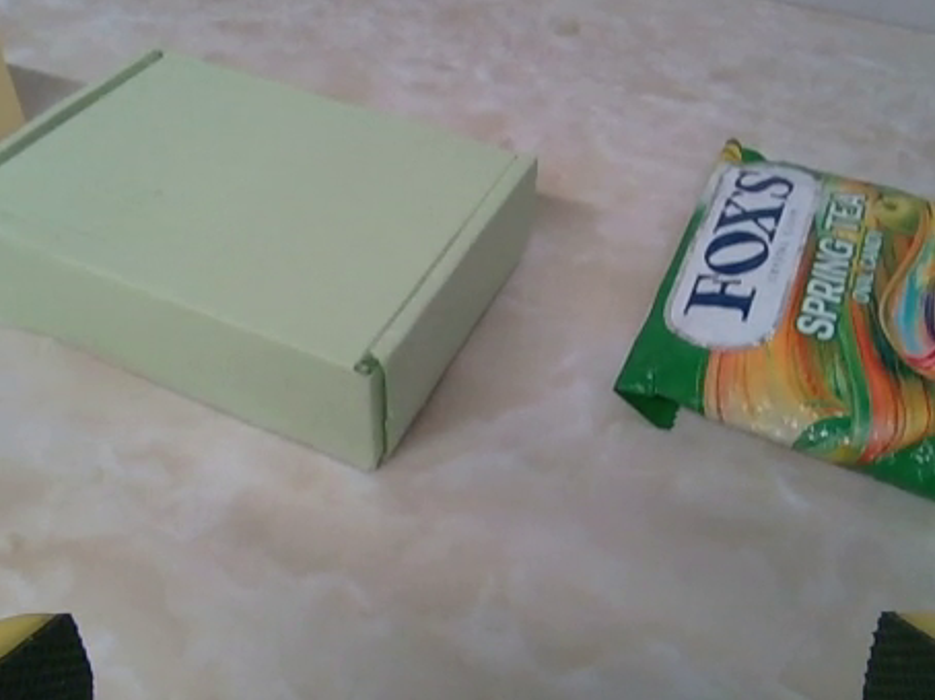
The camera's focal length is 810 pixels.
In this picture, how far from the camera is the box near 287,254? No need to be exact.
=> 0.22 m.
Estimate the distance from the camera to the snack bag. No need to be exact.
=> 0.23 m.
For a 0.1 m opening, is the box near 287,254 narrow enough? Yes or no?
=> No.
